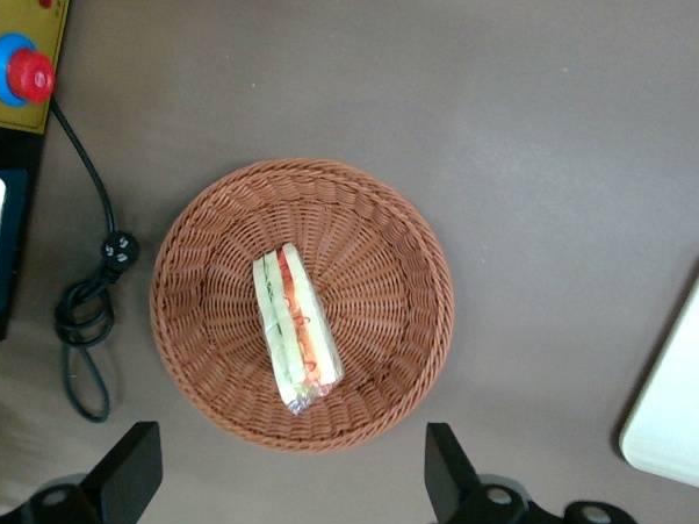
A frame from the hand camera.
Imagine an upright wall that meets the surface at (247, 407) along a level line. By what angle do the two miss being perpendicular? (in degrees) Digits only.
57
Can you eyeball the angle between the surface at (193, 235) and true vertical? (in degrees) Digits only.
27
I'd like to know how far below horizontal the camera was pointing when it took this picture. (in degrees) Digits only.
80
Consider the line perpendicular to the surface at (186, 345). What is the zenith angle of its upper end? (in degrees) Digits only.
60
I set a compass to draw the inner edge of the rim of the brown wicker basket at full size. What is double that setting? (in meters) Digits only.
0.273
